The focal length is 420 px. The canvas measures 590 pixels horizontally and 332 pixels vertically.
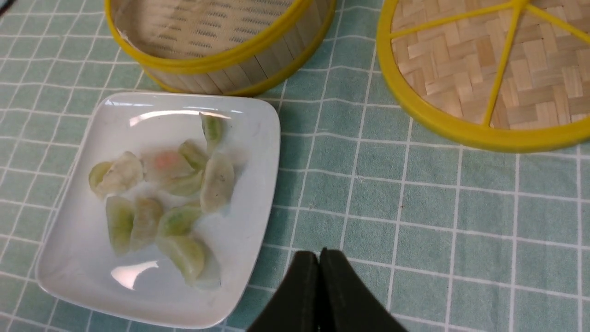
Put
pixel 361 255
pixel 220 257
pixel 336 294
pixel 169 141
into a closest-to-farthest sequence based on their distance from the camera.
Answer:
pixel 336 294 → pixel 361 255 → pixel 220 257 → pixel 169 141

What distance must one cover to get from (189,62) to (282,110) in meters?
0.107

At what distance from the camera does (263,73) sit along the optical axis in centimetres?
44.9

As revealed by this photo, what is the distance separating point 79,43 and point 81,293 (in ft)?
1.134

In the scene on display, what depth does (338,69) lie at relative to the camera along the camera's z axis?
452 mm

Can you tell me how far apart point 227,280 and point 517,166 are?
284 mm

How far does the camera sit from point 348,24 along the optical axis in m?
0.472

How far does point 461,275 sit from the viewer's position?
35.1cm

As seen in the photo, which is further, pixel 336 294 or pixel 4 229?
pixel 4 229

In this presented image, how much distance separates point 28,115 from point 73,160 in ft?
0.375

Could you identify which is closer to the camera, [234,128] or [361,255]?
[361,255]

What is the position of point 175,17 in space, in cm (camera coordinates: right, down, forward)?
(-15.6, -19.0, 50.9)

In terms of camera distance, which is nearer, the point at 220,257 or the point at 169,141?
the point at 220,257

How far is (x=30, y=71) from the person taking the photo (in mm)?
581

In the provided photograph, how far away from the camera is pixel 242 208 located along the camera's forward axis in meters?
0.421

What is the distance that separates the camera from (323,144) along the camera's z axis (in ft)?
1.395

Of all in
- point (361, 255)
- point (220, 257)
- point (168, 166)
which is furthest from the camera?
point (168, 166)

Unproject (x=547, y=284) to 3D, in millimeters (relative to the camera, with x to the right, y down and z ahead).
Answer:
(193, 88, 332)

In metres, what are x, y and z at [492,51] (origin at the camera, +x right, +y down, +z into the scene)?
(0.171, -0.111, 0.383)

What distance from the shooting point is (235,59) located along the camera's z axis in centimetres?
41.6

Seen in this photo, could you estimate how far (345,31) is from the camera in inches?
18.46

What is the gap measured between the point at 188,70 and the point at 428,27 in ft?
0.804

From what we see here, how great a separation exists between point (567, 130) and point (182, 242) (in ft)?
1.176
